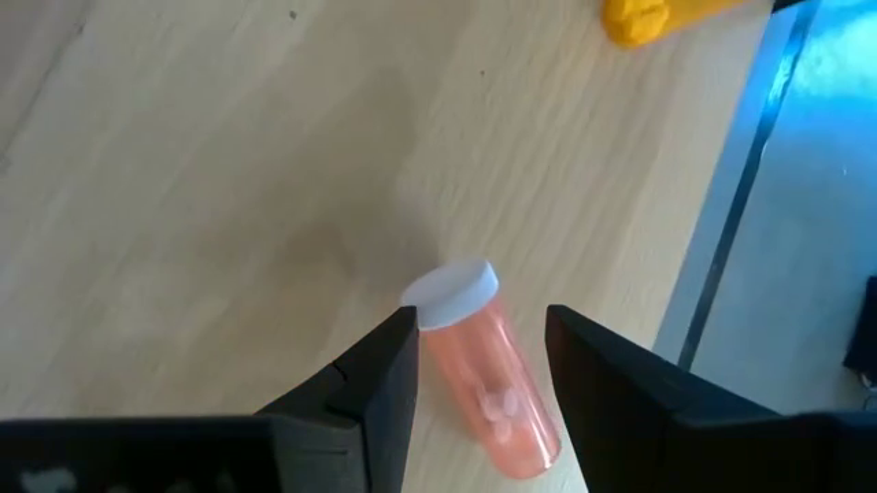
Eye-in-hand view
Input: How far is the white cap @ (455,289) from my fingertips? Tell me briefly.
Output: 13 millimetres, roughly.
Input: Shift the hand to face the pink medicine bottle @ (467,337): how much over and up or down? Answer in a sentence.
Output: Move 5 millimetres left and 12 millimetres down to align with the pink medicine bottle @ (467,337).
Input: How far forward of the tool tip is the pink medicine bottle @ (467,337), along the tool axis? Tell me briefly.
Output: 12 millimetres along the approach axis.
